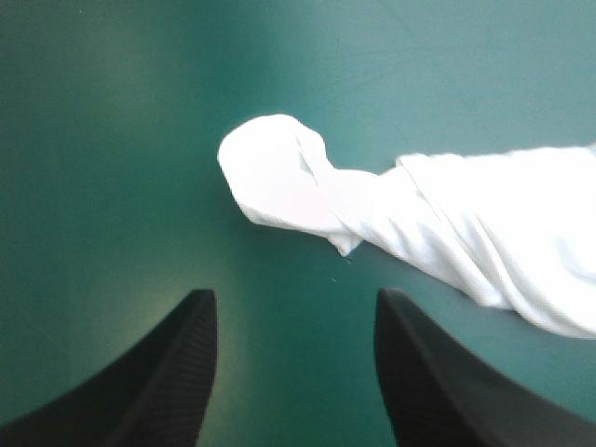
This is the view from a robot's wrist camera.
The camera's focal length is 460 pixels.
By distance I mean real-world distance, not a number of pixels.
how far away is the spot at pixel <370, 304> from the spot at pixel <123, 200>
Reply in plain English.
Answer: Roughly 16.2 centimetres.
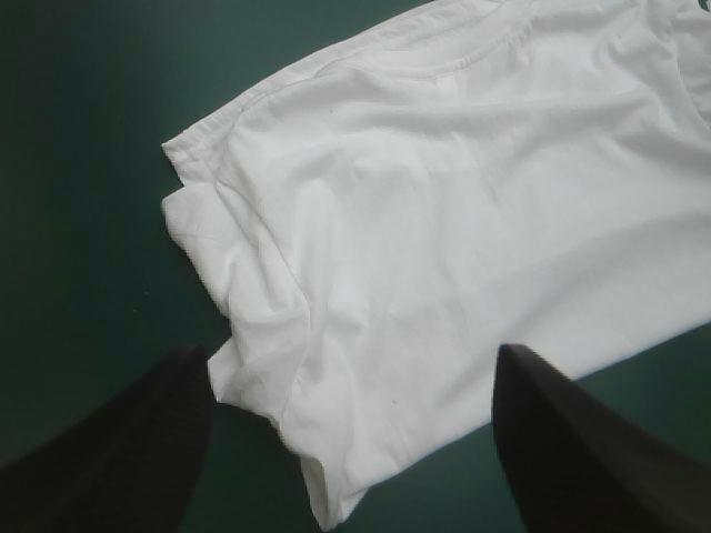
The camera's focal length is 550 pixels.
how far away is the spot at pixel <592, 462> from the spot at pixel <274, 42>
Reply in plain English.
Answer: Roughly 40.0 centimetres.
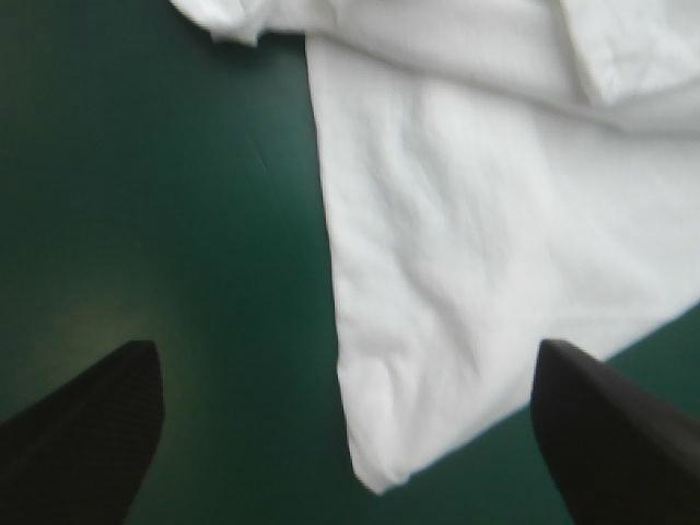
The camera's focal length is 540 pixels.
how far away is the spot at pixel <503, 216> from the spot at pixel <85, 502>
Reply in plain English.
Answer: Roughly 22.2 centimetres.
